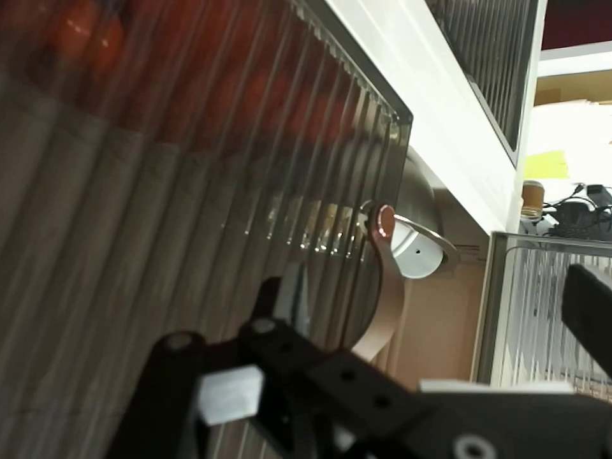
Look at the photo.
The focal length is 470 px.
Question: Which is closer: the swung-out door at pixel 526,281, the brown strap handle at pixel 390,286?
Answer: The brown strap handle is the nearer one.

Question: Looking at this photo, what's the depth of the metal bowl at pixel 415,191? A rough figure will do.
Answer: It's roughly 332mm from the lens.

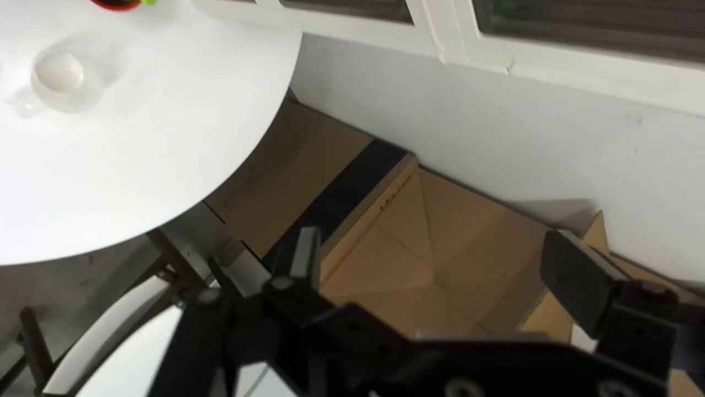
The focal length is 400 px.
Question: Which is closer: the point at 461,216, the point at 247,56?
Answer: The point at 247,56 is the nearer one.

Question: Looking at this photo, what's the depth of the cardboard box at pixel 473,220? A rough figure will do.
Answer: It's roughly 1183mm from the lens.

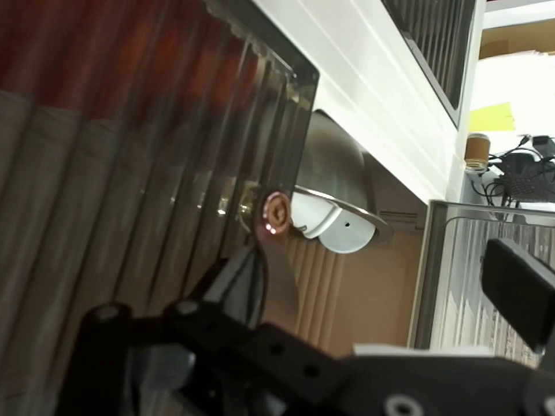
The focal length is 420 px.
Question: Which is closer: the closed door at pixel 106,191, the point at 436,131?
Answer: The closed door at pixel 106,191 is the nearer one.

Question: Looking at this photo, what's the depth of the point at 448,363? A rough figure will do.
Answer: It's roughly 94mm from the lens.

